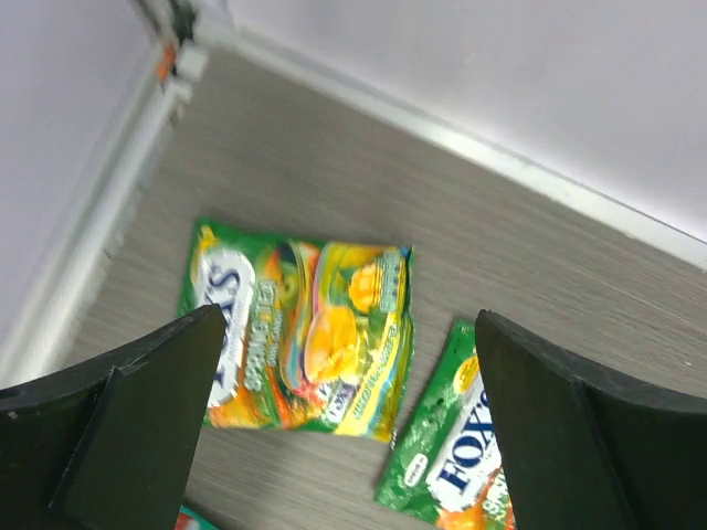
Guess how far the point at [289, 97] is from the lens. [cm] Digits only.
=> 31.9
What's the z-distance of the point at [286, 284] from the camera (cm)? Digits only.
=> 28.6
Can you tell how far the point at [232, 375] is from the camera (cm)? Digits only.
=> 27.8
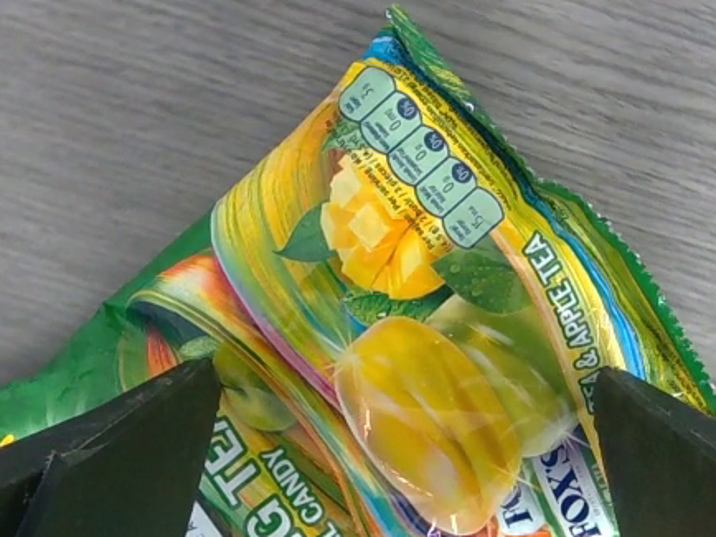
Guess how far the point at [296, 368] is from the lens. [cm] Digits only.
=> 13.3
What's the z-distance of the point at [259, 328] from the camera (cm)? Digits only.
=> 13.3
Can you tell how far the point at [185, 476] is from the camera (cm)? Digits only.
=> 12.9
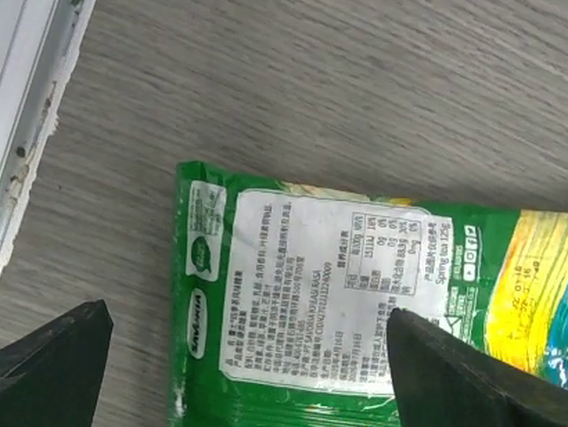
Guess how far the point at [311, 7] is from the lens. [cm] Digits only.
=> 16.8
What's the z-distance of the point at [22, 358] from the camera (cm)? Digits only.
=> 9.7
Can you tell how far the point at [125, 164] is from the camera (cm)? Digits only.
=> 17.0
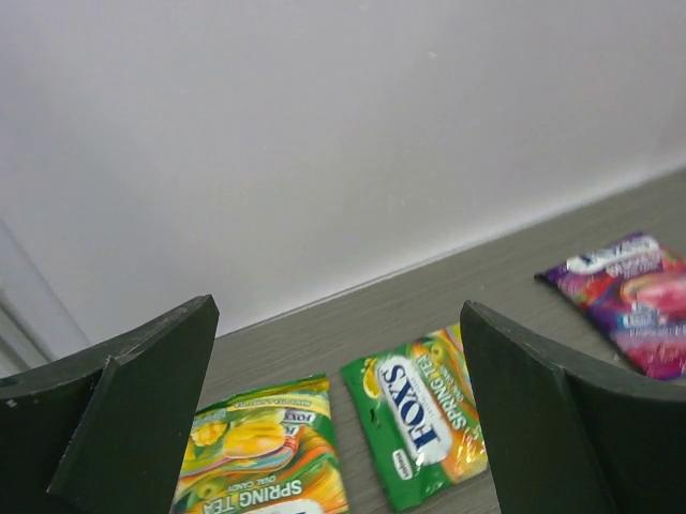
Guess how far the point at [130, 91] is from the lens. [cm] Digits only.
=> 35.5
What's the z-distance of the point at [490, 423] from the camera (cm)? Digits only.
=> 11.9
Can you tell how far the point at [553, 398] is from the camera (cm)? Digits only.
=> 8.4
